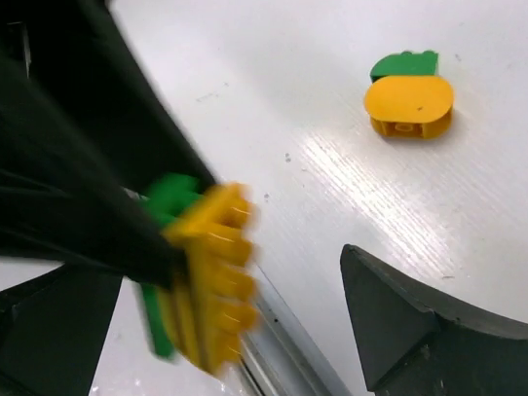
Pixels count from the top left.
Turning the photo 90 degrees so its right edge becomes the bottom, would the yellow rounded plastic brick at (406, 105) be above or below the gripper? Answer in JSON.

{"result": "below"}

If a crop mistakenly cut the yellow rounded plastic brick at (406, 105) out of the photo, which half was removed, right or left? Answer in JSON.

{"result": "right"}

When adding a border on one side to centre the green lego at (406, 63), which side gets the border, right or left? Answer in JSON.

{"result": "right"}

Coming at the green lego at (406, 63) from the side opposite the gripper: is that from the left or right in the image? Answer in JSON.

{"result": "right"}

